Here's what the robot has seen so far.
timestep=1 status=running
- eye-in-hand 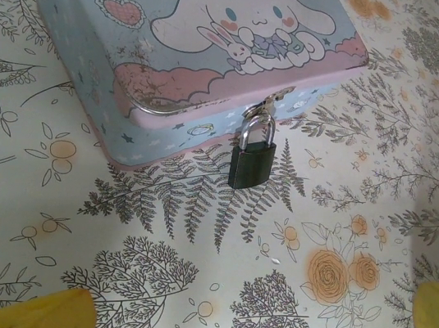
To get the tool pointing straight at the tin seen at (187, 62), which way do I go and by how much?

1.1 in left, then 2.3 in up

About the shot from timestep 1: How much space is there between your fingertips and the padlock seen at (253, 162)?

4.8 in

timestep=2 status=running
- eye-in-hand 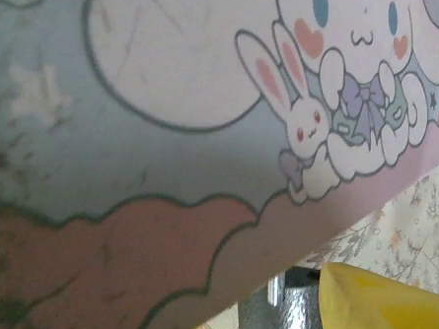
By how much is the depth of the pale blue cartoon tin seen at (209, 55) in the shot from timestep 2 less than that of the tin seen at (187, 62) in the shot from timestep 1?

3.6 in

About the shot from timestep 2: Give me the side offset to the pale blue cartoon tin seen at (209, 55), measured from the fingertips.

0.2 in left

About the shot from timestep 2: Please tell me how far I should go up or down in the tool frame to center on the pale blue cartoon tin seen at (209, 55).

2.4 in up

